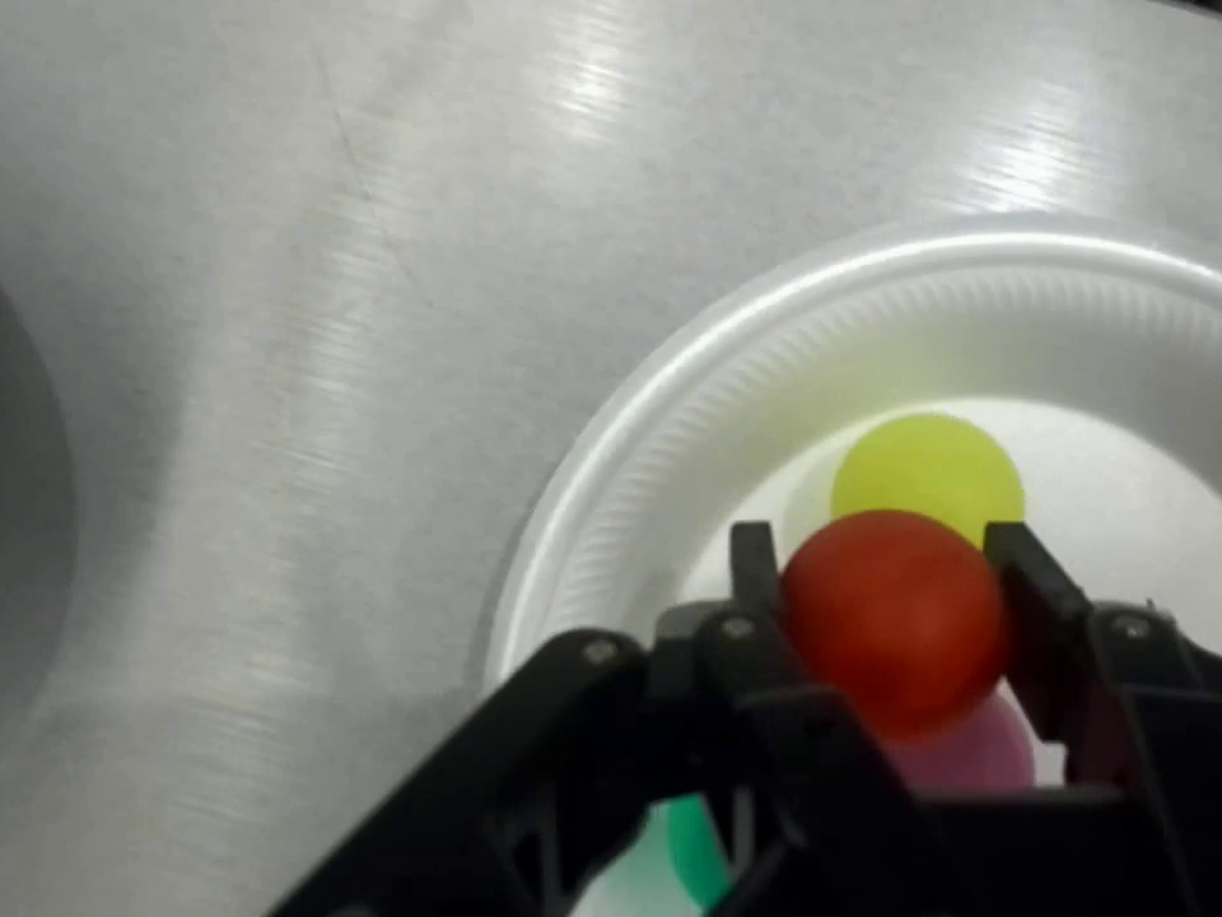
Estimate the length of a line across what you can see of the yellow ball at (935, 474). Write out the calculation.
Actual size ≈ 4.1 cm
Edge pixels: (843, 457), (1022, 491)
Apparent size = √((1022 − 843)² + (491 − 457)²) = 182 px
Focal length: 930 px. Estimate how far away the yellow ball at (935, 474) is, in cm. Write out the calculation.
Depth = focal length × actual size / apparent size = 930 × 4.1 / 182 = 21.0 cm
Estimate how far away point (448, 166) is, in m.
0.219
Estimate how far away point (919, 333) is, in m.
0.204
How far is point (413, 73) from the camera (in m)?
0.219
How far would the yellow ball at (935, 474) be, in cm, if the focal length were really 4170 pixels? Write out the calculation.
Depth = focal length × actual size / apparent size = 4170 × 4.1 / 182 = 93.9 cm
